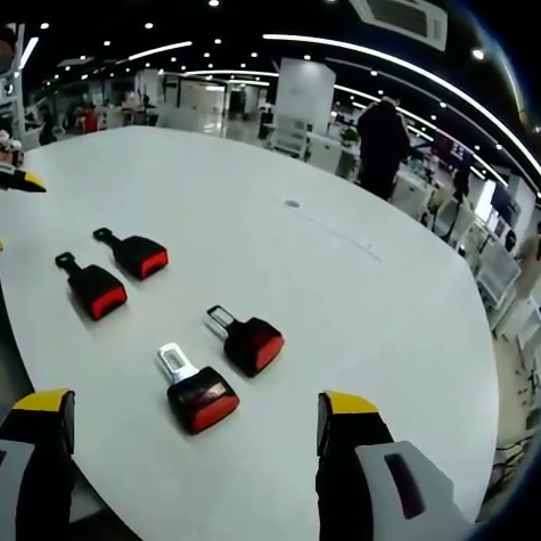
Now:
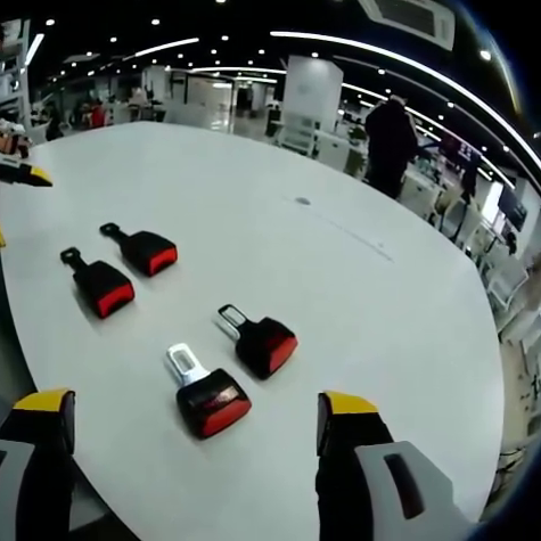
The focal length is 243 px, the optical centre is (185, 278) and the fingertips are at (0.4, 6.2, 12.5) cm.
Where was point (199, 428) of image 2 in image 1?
[189, 424]
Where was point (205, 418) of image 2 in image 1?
[194, 414]
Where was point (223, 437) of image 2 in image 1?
[213, 433]
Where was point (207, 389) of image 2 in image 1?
[196, 385]
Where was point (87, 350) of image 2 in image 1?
[81, 351]
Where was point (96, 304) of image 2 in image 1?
[90, 307]
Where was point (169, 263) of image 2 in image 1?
[160, 267]
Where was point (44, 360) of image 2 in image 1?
[41, 361]
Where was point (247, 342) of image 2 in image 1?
[235, 341]
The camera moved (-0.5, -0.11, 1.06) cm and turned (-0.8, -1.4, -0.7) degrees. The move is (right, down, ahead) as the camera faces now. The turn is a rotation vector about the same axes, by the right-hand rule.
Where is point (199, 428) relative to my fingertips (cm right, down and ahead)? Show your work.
Match in image 1: (189, 424)
Lens distortion: too large to triangulate
Estimated depth ≈ 16.9 cm
Right of the camera ≈ 1.1 cm
Down from the camera ≈ 12.2 cm
Offset = (right, down, depth) − fingertips = (1.1, 12.2, 16.9) − (0.4, 6.2, 12.5) = (0.7, 6.0, 4.4) cm
Is that point where the fingertips would close? no
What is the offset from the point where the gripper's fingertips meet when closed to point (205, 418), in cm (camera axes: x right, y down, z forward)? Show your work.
Match in image 1: (194, 414)
Lens distortion: too large to triangulate
Estimated depth ≈ 16.8 cm
Right of the camera ≈ 1.5 cm
Down from the camera ≈ 11.1 cm
Offset = (right, down, depth) − fingertips = (1.5, 11.1, 16.8) − (0.4, 6.2, 12.5) = (1.1, 4.9, 4.3) cm
Is that point where the fingertips would close? no
